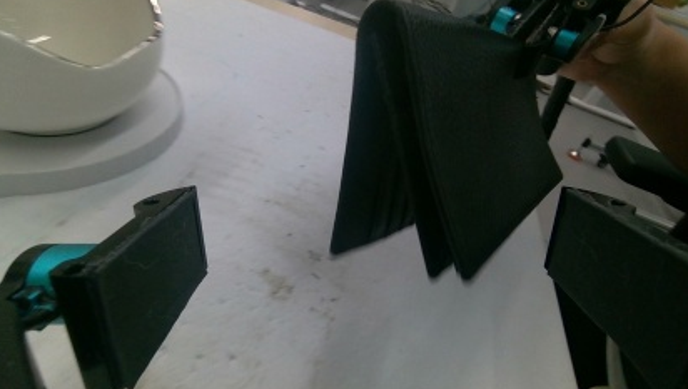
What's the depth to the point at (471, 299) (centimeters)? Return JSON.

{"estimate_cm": 22.8}

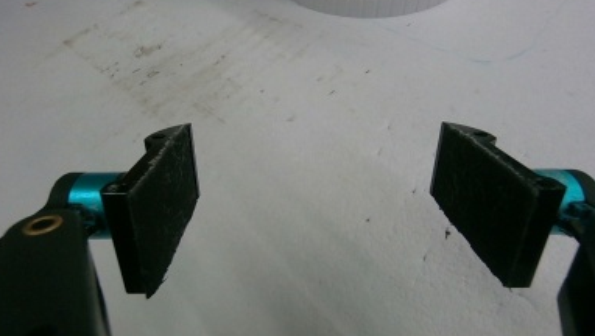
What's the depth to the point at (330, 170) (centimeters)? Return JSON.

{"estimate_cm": 17.8}

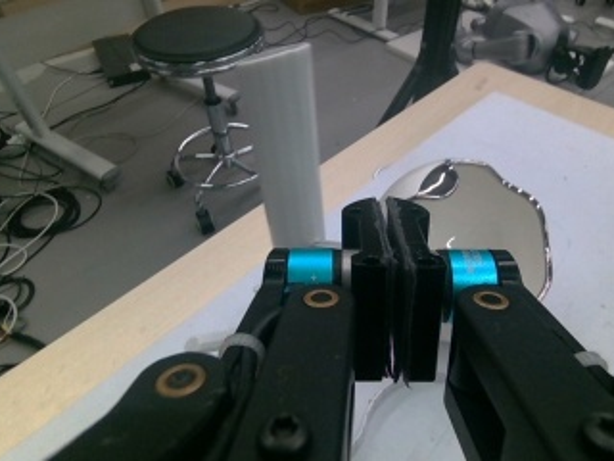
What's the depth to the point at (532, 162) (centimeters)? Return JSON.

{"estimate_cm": 46.8}

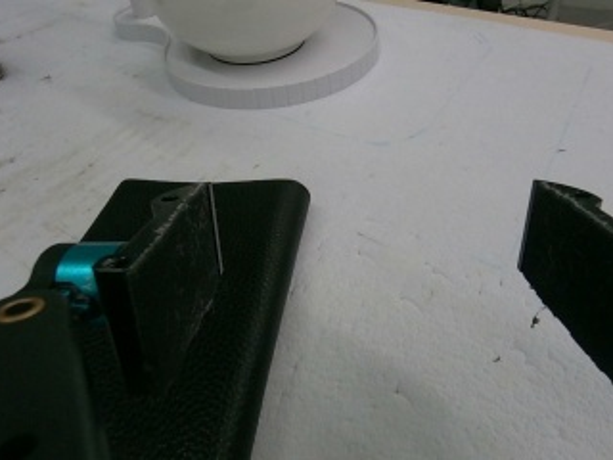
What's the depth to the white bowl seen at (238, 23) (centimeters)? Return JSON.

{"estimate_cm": 26.0}

